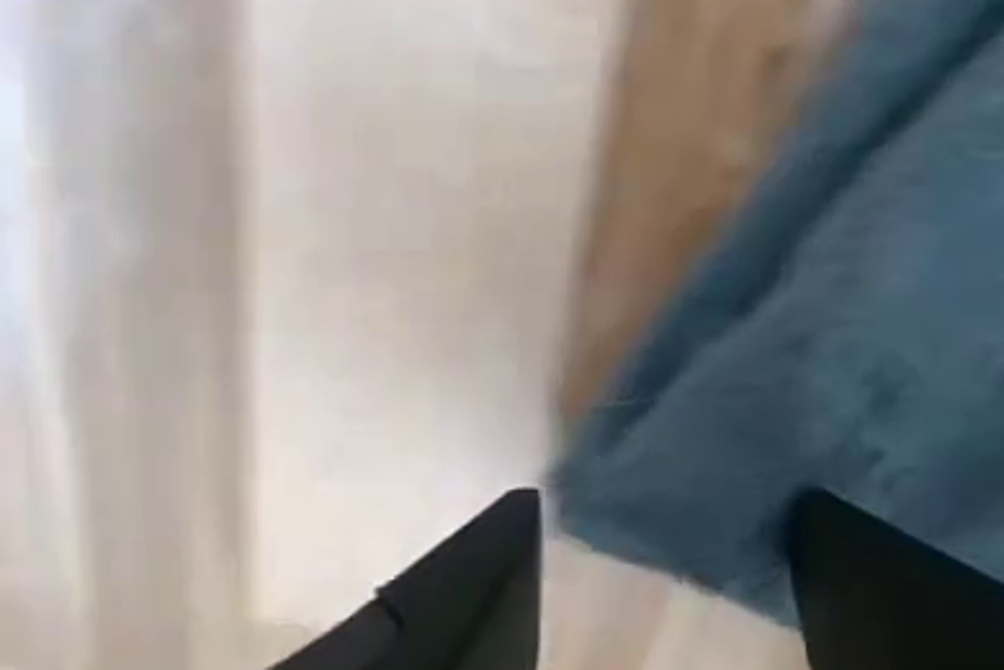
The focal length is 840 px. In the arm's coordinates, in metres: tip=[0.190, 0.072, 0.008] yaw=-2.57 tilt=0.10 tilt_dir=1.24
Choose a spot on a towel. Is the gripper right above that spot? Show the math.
Towel: at (629, 488)
Going straight down, the gripper lands at: (676, 481)
Error right in the picture ≈ -0.007 m
Error up in the picture ≈ -0.002 m
Picture right, in the arm's axes = (cos(yaw), sin(yaw)) = (cos(-2.57), sin(-2.57)) = (-0.841, -0.541)
Picture up, in the arm's axes = (-sin(yaw), cos(yaw)) = (0.541, -0.841)
Move = error right × picture right + error up × picture up = -0.007 × (-0.841, -0.541) + (-0.002) × (0.541, -0.841) = (0.005, 0.005) m
New position = tip + move = (0.190, 0.072) + (0.005, 0.005) = (0.195, 0.077) m
Distance to move = √(0.005² + 0.005²) = 0.007 m
Lined up (within 0.02 m)? 0.007 < 0.02, so yes
